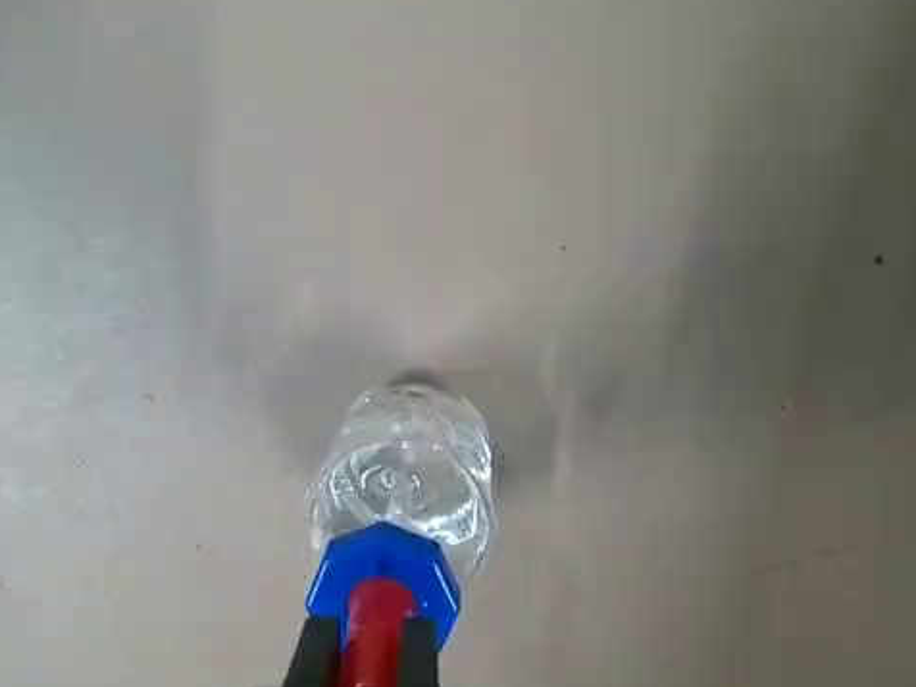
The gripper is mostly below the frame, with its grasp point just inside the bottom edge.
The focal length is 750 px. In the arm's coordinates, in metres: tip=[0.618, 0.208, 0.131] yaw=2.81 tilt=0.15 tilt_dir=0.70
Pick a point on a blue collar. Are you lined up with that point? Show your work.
Blue collar: at (385, 562)
Spot straight below the gripper: (373, 654)
Gap right in the image ≈ 0.001 m
Gap up in the image ≈ 0.011 m
Image right, in the arm's axes = (cos(yaw), sin(yaw)) = (cos(2.81), sin(2.81)) = (-0.946, 0.326)
Image up, in the arm's axes = (-sin(yaw), cos(yaw)) = (-0.326, -0.946)
Move = gap right × image right + gap up × image up = 0.001 × (-0.946, 0.326) + 0.011 × (-0.326, -0.946) = (-0.005, -0.010) m
New position = tip + move = (0.618, 0.208) + (-0.005, -0.010) = (0.613, 0.198) m
Distance to move = √((-0.005)² + (-0.010)²) = 0.011 m
Lined up (within 0.02 m)? 0.011 < 0.02, so yes
